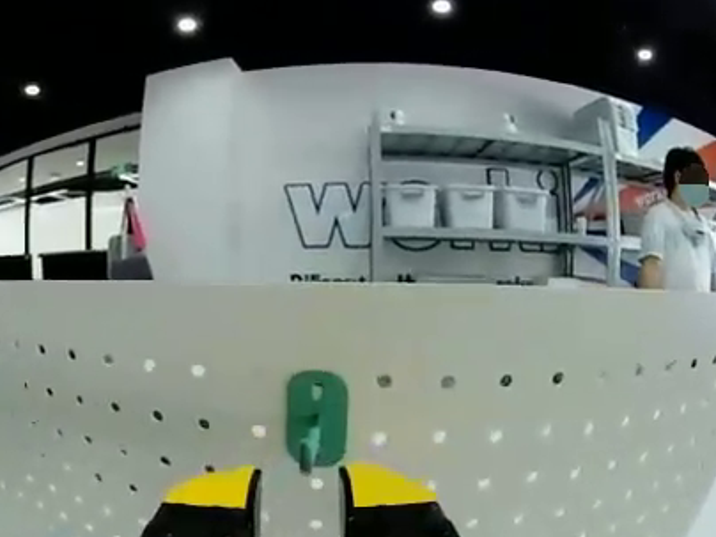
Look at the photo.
the pegboard at (578, 404) distance from viewpoint (meters) ... 0.14
estimated depth of the green hook at (316, 419) (meters) ... 0.14
camera-to-spot at (77, 206) distance (meters) ... 3.04
measured distance the green hook at (316, 419) to the spot at (32, 284) (meters) ... 0.17
the spot at (186, 249) z-depth (meters) ... 2.34
the spot at (139, 117) depth value (meters) ... 3.01
